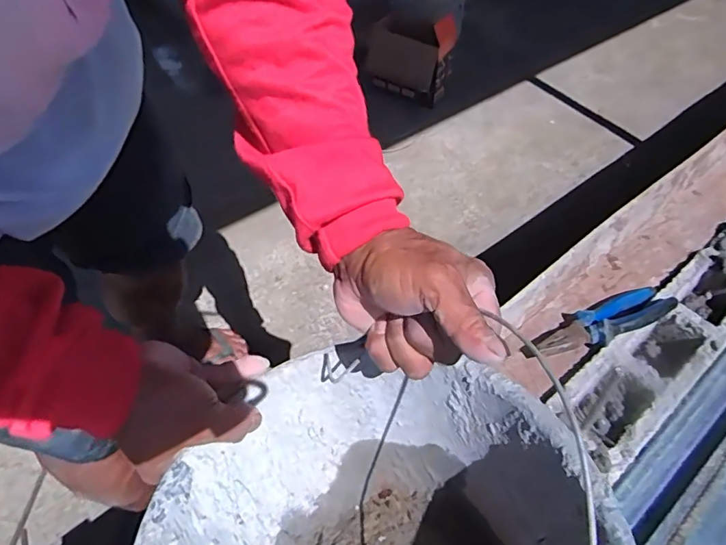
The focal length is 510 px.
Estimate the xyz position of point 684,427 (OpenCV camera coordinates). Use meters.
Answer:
(0.340, 0.164, 0.513)

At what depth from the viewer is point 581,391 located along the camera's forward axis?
52.9cm

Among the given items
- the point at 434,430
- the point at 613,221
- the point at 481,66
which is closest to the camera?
the point at 434,430

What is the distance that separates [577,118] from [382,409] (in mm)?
1593

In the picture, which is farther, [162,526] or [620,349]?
[620,349]

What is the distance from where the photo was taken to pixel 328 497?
1.479 feet

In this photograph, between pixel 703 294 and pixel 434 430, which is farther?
pixel 703 294

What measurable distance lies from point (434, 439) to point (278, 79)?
0.30 metres

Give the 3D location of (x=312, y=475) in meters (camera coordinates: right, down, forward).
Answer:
(-0.042, 0.172, 0.433)

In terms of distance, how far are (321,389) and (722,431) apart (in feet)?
1.37

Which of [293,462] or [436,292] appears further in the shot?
[293,462]

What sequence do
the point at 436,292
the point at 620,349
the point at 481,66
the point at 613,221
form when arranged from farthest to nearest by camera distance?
the point at 481,66, the point at 613,221, the point at 620,349, the point at 436,292

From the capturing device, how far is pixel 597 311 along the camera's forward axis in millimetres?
585

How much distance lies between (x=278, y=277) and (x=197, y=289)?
7.19 inches

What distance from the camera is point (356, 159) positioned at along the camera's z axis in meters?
0.30

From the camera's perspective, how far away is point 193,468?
344mm

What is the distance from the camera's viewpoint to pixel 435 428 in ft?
1.35

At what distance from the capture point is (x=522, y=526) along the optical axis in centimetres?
35.8

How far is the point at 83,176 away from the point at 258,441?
267 millimetres

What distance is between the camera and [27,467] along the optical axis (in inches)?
36.00

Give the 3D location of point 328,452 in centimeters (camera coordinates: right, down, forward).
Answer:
(-2.9, 15.3, 43.2)

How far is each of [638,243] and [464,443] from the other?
0.47m

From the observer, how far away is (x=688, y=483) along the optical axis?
0.47 meters
